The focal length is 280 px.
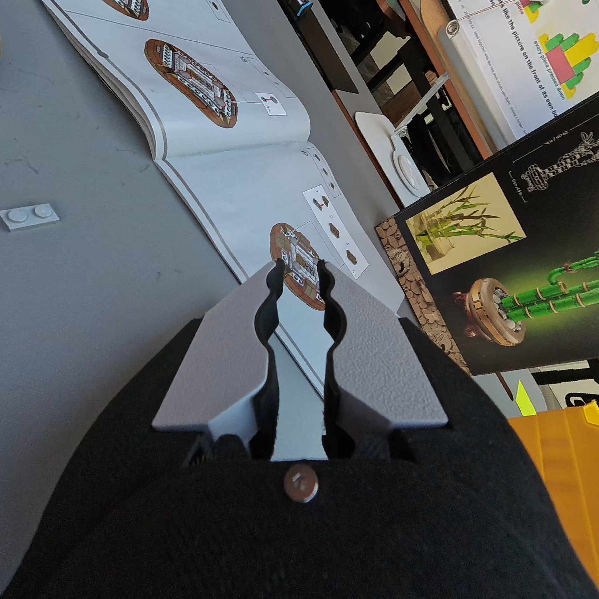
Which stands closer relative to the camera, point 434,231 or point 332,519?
point 332,519

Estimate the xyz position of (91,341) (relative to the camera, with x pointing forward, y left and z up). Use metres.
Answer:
(0.117, 0.084, -0.016)

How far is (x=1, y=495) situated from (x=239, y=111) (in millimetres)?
228

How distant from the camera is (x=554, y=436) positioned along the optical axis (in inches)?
11.33

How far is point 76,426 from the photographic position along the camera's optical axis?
0.107 meters

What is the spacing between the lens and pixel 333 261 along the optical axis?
9.63 inches

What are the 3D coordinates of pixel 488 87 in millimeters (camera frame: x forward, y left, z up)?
(286, -202, 229)

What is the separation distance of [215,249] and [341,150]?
0.239 m

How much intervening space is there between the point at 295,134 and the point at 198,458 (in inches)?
10.73

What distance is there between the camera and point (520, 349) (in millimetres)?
263

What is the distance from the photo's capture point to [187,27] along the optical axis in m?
0.216

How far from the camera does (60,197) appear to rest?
12.5cm

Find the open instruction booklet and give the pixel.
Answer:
(224, 175)

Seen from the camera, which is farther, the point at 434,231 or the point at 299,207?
the point at 434,231

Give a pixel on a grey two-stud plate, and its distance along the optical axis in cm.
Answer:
[28, 218], 11.5 cm

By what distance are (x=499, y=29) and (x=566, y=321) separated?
1.005 ft

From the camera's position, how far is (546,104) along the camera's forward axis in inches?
11.33

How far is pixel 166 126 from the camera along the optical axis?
0.155 meters

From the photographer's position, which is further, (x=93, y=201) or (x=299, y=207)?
(x=299, y=207)
